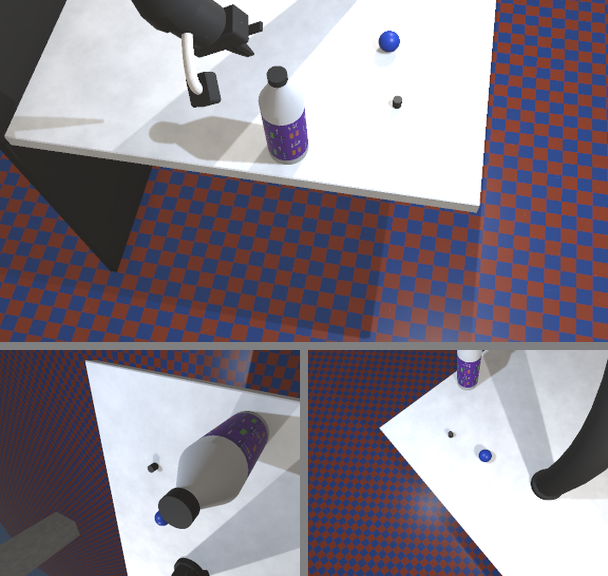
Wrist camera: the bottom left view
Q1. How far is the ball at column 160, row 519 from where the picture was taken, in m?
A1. Somewhere near 0.446 metres.

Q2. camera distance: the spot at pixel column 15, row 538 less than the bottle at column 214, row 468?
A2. No

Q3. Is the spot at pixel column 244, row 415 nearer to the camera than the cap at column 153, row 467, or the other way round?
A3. The spot at pixel column 244, row 415 is in front.

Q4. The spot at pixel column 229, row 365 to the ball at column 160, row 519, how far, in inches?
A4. Roughly 30.4 inches in a straight line.

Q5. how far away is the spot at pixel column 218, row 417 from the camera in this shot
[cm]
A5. 30.7 centimetres or so.

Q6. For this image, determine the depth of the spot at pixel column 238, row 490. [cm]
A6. About 16.9 centimetres.

